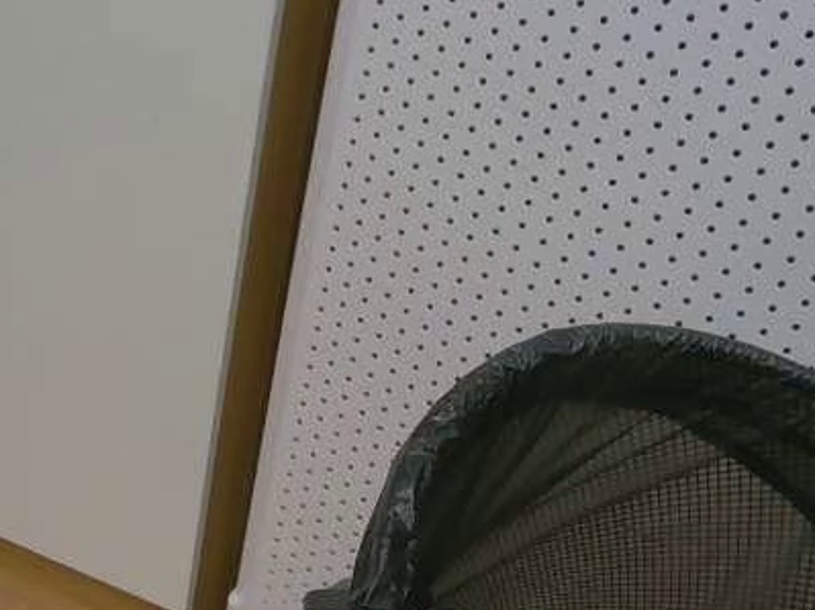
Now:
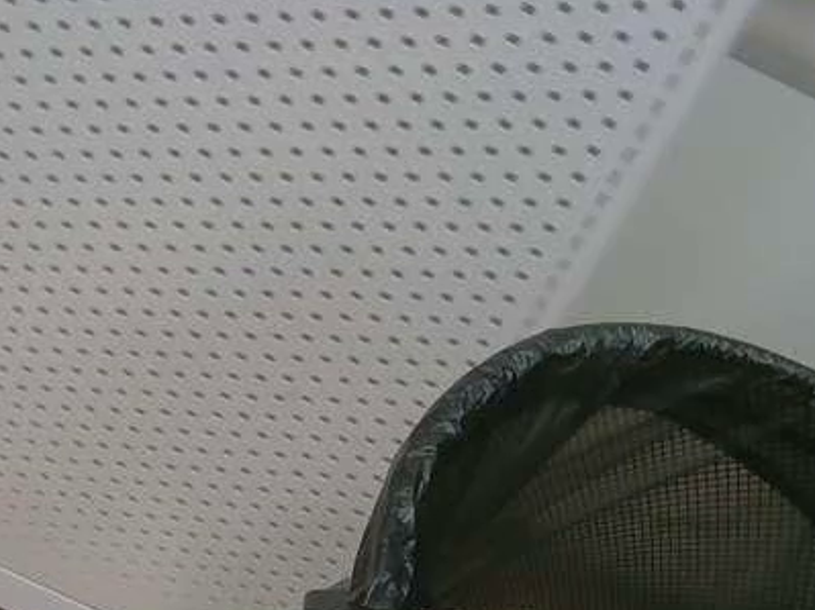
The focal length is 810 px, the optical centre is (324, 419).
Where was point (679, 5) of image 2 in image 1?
out of view
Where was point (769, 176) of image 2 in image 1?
out of view
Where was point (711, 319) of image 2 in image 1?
out of view
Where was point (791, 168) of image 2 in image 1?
out of view
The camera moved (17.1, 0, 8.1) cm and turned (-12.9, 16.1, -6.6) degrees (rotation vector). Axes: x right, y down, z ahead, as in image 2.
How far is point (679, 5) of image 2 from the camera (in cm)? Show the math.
In image 1: out of view, so can't triangulate
Estimated depth ≈ 42.6 cm
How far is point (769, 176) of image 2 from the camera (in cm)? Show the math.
In image 1: out of view, so can't triangulate
Estimated depth ≈ 88.6 cm
